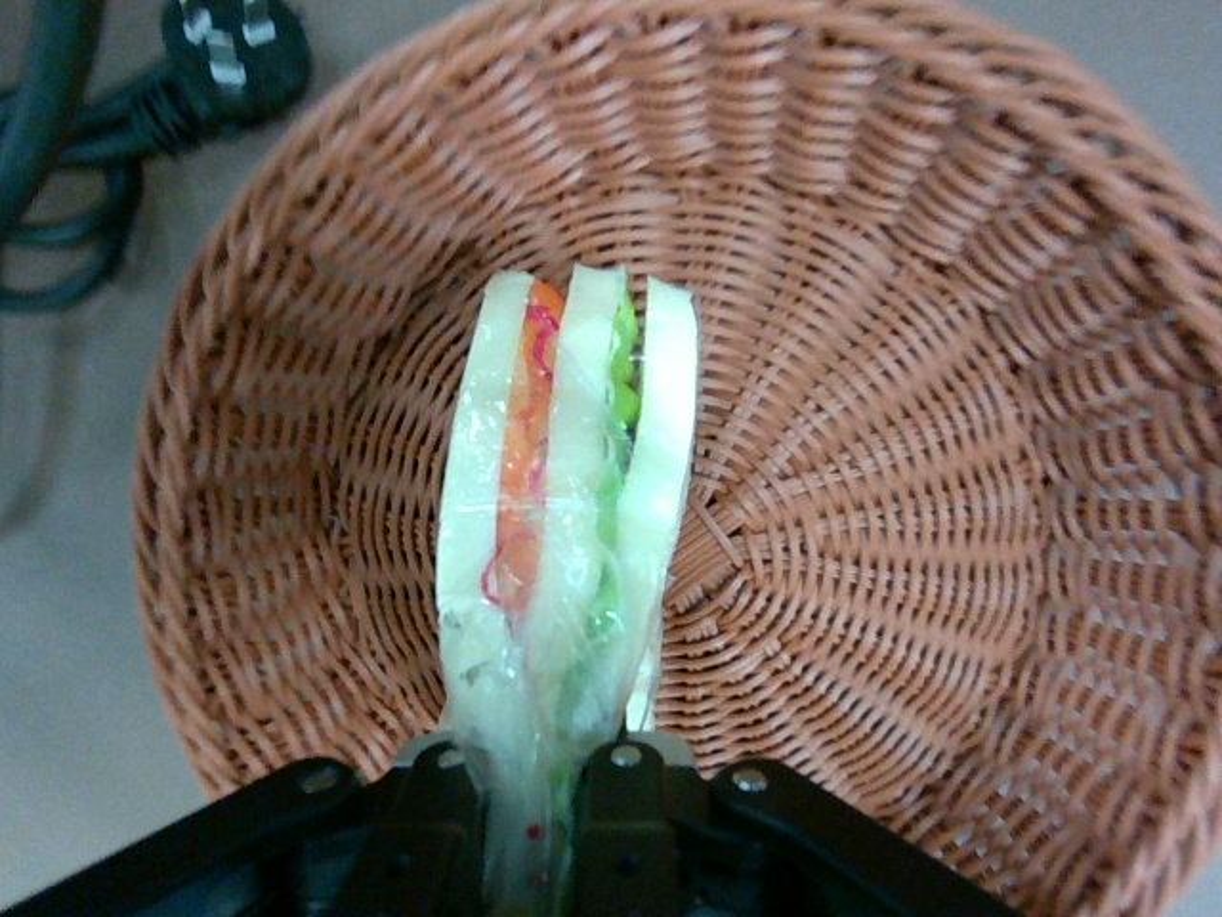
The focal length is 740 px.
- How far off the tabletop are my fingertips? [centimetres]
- about 8.4cm
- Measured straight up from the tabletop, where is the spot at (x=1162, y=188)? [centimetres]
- about 5.8cm
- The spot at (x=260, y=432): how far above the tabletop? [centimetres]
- about 3.5cm
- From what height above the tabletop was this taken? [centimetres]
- about 23.5cm
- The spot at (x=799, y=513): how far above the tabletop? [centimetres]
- about 2.0cm
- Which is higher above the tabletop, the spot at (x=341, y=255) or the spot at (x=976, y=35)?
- the spot at (x=976, y=35)
